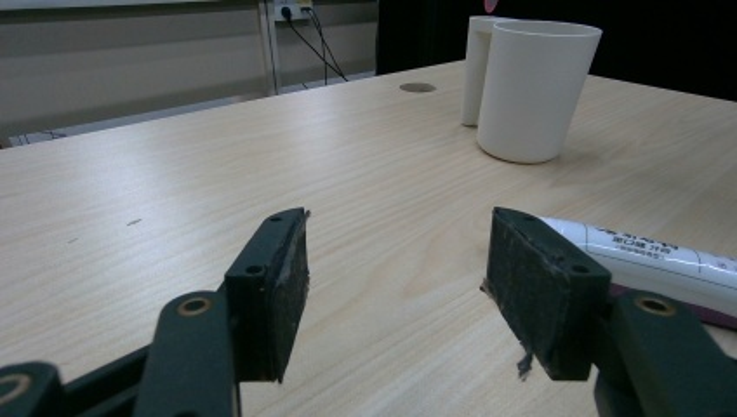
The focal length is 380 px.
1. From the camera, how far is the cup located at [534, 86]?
26.6 cm
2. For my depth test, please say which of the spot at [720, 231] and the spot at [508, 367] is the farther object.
The spot at [720, 231]
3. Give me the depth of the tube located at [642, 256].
16.2 cm
